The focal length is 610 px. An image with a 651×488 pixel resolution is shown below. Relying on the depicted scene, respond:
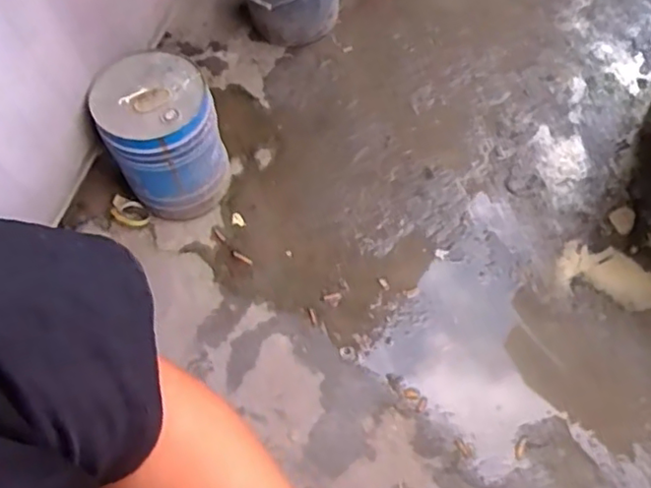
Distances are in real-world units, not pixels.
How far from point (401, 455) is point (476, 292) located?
464 mm

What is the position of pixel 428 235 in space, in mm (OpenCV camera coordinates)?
(286, -23, 1689)

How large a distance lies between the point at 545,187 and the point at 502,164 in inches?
5.37

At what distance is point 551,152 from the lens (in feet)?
5.92

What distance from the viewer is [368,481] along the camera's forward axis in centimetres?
142.4

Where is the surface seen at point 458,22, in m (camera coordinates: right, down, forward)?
(0.443, -0.739, 2.034)

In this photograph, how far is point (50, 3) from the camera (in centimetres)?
121.8

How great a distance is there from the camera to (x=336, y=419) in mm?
1503

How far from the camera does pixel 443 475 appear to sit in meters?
1.44

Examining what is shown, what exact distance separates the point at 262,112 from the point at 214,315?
0.69 m

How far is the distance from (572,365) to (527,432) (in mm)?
211

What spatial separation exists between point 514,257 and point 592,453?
0.52 metres

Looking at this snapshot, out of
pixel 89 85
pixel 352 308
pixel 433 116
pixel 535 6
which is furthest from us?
pixel 535 6

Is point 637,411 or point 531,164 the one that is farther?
point 531,164

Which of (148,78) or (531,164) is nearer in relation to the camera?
(148,78)

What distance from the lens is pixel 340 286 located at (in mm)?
1645

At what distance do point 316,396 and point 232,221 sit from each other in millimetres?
543

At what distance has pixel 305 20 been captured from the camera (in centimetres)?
186.8

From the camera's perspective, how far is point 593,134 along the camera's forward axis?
1.84 m

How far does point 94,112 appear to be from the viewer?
1.44 metres

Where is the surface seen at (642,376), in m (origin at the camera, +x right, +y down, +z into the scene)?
(0.802, 0.335, 1.535)

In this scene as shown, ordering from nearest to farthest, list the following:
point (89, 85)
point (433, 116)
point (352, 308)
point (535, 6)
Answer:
point (89, 85) → point (352, 308) → point (433, 116) → point (535, 6)

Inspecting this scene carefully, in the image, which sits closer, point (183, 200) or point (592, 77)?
point (183, 200)
